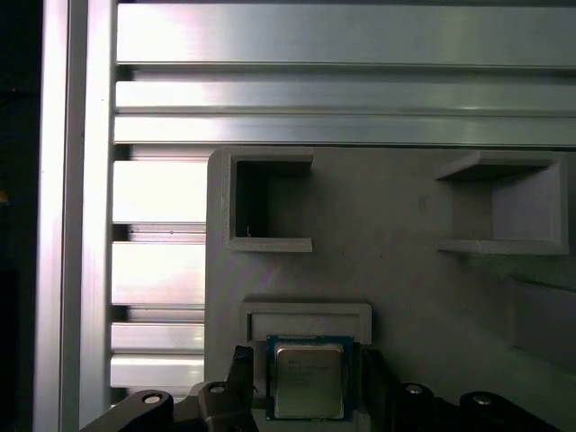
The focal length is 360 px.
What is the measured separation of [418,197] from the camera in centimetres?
16.8

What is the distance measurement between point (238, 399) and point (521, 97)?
188 millimetres

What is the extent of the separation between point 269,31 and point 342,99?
1.96 inches

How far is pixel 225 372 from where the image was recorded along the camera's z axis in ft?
0.53

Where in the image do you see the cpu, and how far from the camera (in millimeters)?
[310,383], 153 millimeters

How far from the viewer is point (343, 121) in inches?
6.94

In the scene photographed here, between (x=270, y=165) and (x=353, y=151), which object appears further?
(x=353, y=151)

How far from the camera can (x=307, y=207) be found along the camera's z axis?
0.553ft

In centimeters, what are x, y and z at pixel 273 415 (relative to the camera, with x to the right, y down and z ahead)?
(-0.6, 8.4, 15.4)

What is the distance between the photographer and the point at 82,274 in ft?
0.57

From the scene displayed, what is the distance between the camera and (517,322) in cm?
16.2

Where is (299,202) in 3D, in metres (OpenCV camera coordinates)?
(0.006, -0.009, 0.169)

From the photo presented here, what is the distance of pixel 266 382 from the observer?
155mm

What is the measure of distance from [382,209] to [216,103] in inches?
3.82

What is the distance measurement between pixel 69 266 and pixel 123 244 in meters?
0.03

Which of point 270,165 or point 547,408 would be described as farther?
point 547,408

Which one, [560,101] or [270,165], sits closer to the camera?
[270,165]

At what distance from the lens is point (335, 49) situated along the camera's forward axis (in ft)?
0.58
